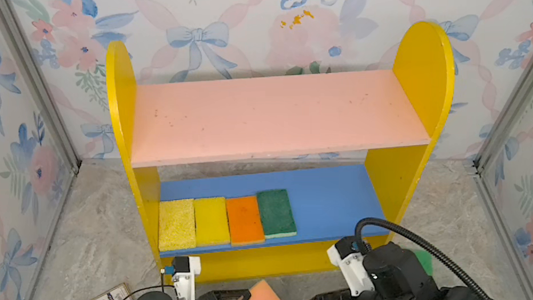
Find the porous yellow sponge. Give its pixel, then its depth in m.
(176, 218), 0.908 m
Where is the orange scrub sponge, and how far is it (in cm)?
(245, 220), 90.8 cm
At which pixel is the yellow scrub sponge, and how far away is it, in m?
(211, 220), 0.901 m
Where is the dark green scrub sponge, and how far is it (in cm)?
(277, 221), 89.8 cm
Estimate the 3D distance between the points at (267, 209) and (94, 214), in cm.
49.0
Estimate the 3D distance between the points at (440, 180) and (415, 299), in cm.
74.8
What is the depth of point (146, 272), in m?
1.01
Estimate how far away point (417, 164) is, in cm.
74.9
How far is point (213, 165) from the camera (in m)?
1.23
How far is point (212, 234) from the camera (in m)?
0.88
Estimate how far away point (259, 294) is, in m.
0.79
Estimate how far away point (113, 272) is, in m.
1.00
